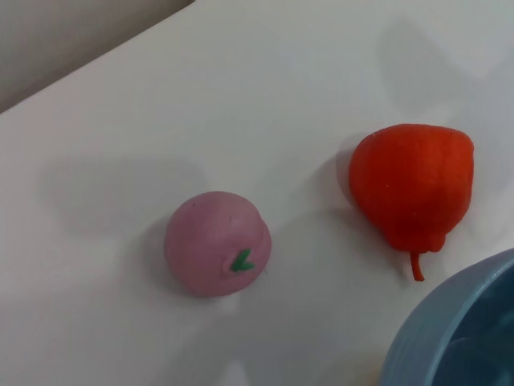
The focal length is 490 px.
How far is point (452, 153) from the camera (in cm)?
29.9
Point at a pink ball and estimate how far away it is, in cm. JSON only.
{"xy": [218, 239], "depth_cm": 27.4}
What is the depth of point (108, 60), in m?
0.361
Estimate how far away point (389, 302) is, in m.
0.324
